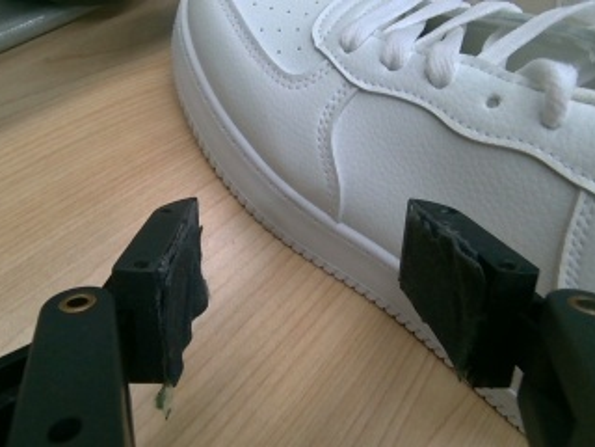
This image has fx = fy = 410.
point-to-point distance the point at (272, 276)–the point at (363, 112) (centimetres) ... 7.2
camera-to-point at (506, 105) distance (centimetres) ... 11.6
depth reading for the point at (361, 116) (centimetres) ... 13.5
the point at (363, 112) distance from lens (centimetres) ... 13.5
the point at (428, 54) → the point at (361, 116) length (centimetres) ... 2.6
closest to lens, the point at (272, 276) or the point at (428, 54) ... point at (428, 54)
